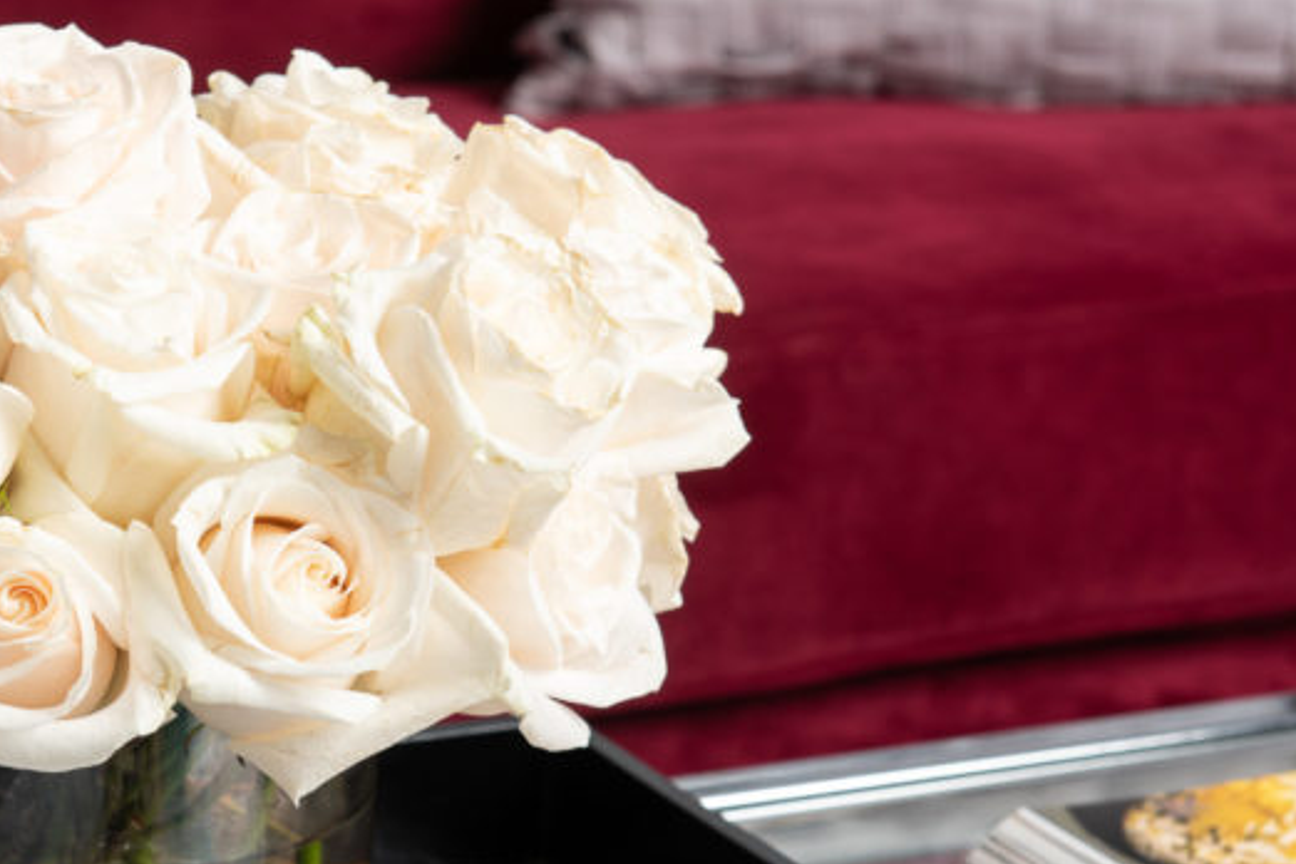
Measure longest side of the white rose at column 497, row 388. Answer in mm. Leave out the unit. 109
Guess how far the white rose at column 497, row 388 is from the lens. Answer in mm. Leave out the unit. 970
